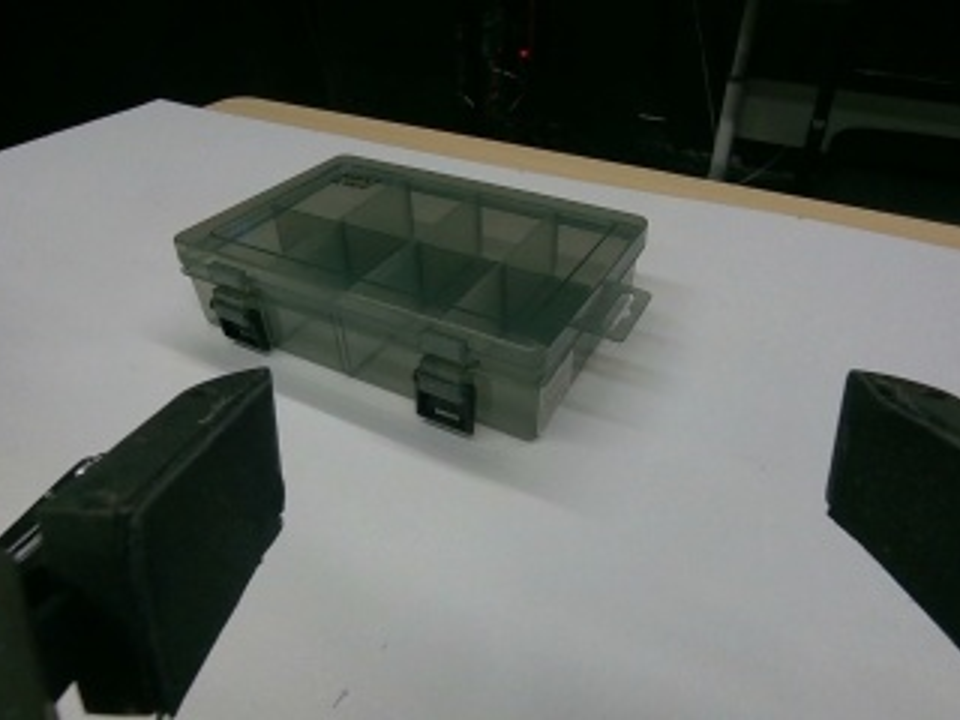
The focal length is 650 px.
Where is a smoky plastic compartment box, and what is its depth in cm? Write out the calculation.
Position in the image: (433, 280)
Edge pixels: (177, 245), (621, 337)
Size in pixels = √((621 - 177)² + (337 - 245)²) = 453 px
True size ≈ 21.3 cm
Depth = focal length × true size / size in pixels = 650 × 21.3 / 453 = 30.6 cm
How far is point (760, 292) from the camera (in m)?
0.362
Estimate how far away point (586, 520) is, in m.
0.243
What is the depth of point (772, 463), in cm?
26.4
